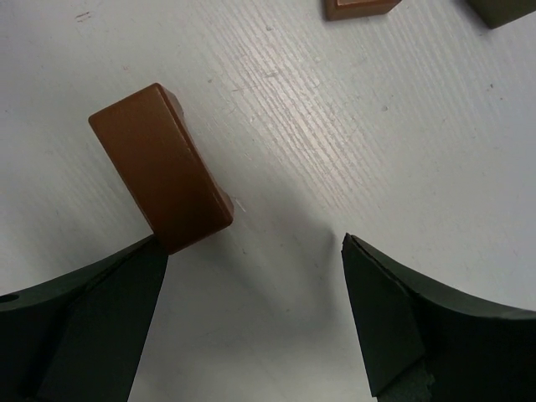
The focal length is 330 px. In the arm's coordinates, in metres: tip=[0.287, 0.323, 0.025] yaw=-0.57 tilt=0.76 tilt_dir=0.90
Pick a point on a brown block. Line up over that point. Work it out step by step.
Brown block: at (142, 131)
Going straight down, the gripper lands at: (253, 237)
Gap right in the picture: about -0.042 m
Gap up in the picture: about 0.047 m
Picture right, in the arm's axes = (cos(yaw), sin(yaw)) = (cos(-0.57), sin(-0.57)) = (0.842, -0.540)
Picture up, in the arm's axes = (-sin(yaw), cos(yaw)) = (0.540, 0.842)
Move = gap right * picture right + gap up * picture up = -0.042 * (0.842, -0.540) + 0.047 * (0.540, 0.842) = (-0.010, 0.062) m
Target = tip + move = (0.287, 0.323) + (-0.010, 0.062) = (0.277, 0.385) m
Distance to move = sqrt((-0.010)^2 + 0.062^2) = 0.063 m
Lined up before moving (within 0.02 m)? 0.063 >= 0.02, so no
